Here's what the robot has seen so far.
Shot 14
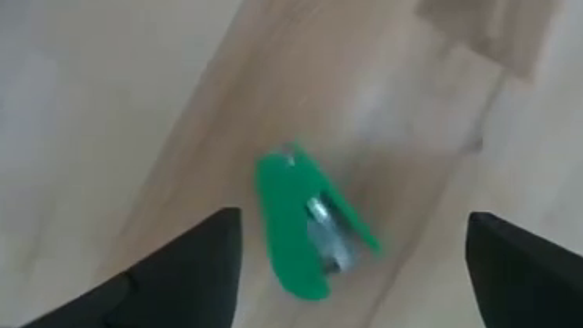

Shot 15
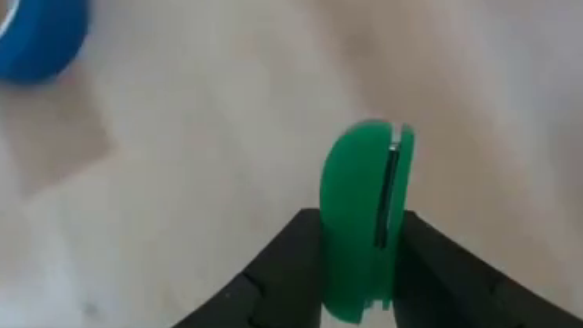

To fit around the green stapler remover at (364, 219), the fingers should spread 16 millimetres.
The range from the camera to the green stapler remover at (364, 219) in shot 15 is 98 millimetres.
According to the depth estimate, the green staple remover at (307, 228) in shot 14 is 139 millimetres from the camera.
